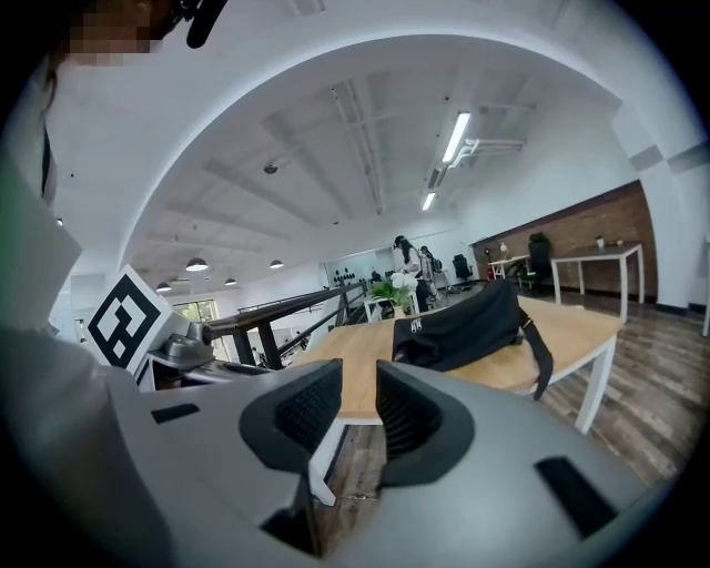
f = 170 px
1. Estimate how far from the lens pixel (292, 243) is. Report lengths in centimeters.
575 cm
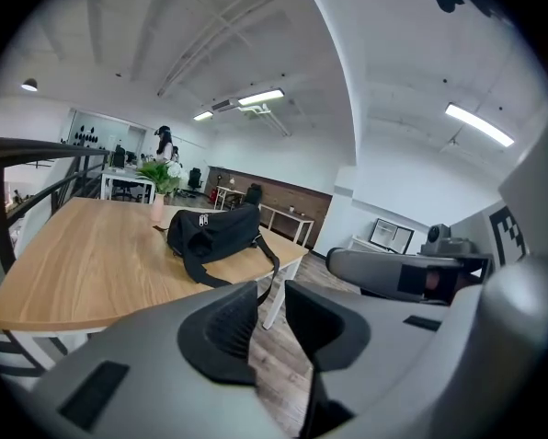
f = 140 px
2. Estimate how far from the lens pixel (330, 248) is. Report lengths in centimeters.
292 cm
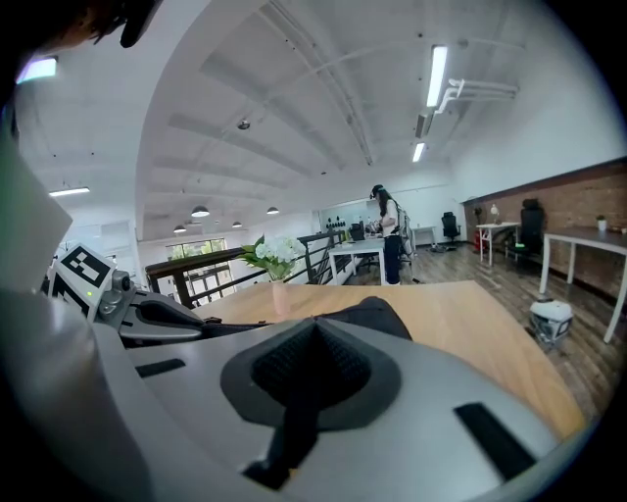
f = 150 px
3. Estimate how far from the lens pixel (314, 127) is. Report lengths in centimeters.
296 cm
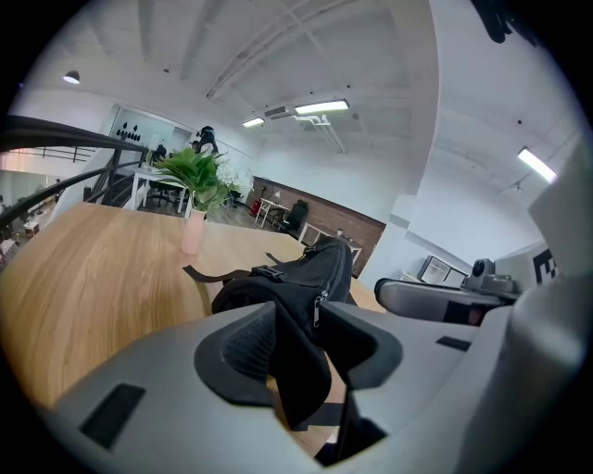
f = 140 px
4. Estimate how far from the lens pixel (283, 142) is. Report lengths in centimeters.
440 cm
